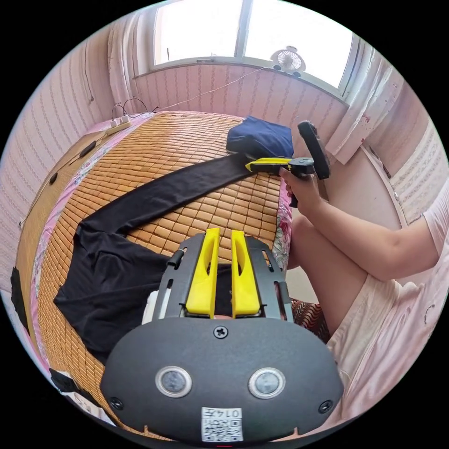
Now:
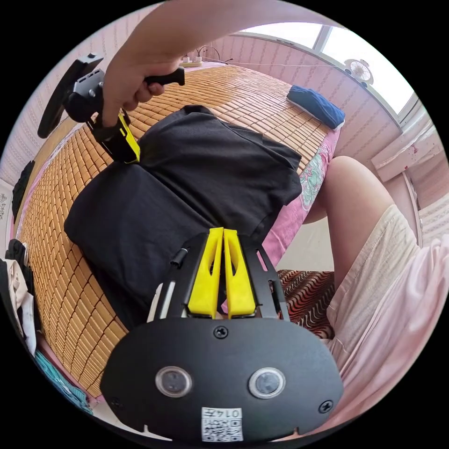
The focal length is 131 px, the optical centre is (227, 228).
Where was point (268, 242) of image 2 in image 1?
hidden
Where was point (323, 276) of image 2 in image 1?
[316, 310]
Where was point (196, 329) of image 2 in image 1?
on the gripper
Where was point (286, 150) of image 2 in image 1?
hidden
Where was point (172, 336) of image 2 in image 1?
on the gripper
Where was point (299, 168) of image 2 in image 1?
hidden
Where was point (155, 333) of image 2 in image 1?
on the gripper
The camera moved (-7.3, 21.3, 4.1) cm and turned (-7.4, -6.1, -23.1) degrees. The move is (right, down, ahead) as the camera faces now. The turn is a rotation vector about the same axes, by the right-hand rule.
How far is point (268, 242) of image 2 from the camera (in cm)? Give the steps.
In image 1: hidden, so can't triangulate
Depth by eye ≈ 20.8 cm
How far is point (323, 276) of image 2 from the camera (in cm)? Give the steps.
In image 1: (316, 310)
Lens distortion: too large to triangulate
Depth by eye ≈ 33.5 cm
